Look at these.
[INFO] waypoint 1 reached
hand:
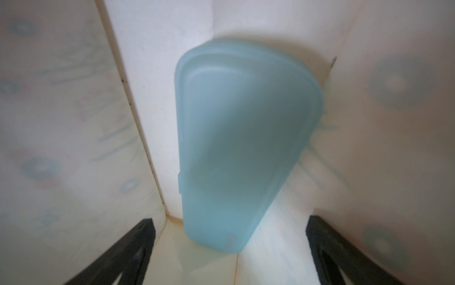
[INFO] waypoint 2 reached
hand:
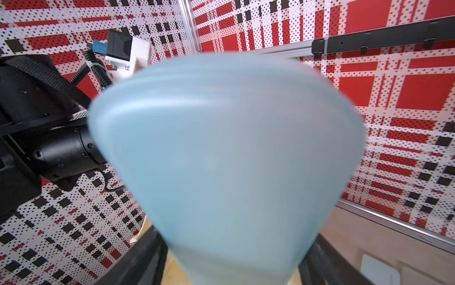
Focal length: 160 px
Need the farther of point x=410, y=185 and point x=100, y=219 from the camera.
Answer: Point x=100, y=219
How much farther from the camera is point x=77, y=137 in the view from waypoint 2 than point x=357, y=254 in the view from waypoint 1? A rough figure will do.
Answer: 116 millimetres
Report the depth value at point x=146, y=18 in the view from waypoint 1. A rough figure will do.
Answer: 81 millimetres
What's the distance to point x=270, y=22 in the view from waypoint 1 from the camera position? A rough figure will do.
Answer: 70 millimetres
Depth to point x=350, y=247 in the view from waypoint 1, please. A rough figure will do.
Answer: 72 millimetres
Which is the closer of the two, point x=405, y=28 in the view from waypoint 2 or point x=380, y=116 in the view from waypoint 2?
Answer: Point x=405, y=28 in the view from waypoint 2
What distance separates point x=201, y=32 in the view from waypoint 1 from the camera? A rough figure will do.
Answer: 79 millimetres
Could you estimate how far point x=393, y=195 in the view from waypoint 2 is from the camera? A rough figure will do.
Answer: 458 millimetres
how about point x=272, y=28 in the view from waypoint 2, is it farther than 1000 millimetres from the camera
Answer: No
